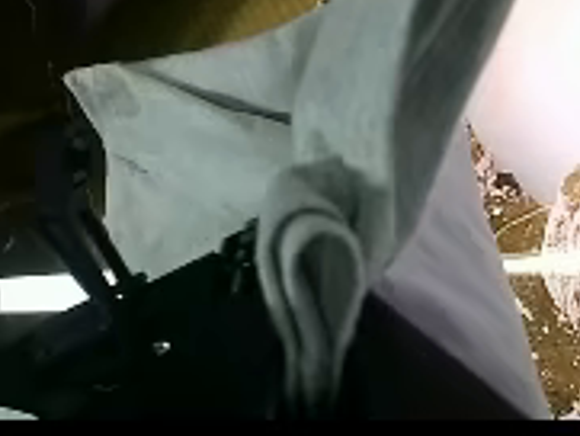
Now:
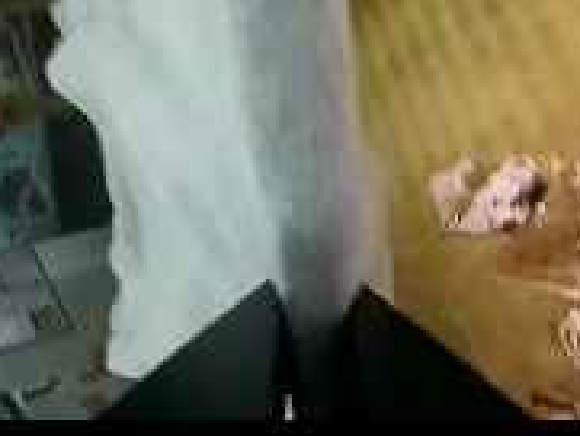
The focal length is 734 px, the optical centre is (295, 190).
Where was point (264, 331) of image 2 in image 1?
on the gripper
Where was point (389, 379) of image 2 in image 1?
on the gripper
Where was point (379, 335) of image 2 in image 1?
on the gripper
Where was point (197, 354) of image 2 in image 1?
on the gripper
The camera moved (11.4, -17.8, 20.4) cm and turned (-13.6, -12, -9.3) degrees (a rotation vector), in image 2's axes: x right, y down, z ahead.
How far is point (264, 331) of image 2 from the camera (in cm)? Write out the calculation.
Match in image 1: it moves with the camera, so can't triangulate
Estimated depth ≈ 12.7 cm
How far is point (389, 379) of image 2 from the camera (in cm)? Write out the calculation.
Match in image 1: it moves with the camera, so can't triangulate
Estimated depth ≈ 11.5 cm
